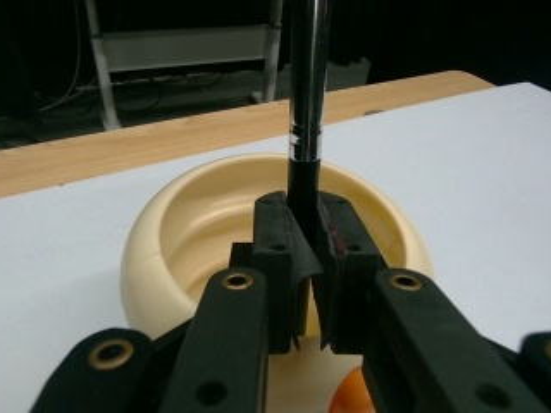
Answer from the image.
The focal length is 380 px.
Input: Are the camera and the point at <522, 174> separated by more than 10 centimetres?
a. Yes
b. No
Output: a. Yes
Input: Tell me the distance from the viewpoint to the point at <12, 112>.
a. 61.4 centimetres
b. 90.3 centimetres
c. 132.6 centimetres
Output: c. 132.6 centimetres
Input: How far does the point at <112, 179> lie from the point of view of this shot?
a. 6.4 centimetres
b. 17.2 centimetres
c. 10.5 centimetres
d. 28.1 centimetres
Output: d. 28.1 centimetres
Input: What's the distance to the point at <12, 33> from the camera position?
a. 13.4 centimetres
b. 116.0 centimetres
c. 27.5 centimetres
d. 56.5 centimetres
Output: b. 116.0 centimetres
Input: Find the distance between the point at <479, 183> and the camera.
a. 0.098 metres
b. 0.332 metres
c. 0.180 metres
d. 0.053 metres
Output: b. 0.332 metres
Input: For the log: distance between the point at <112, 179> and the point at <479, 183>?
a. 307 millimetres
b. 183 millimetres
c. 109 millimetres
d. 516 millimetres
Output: a. 307 millimetres
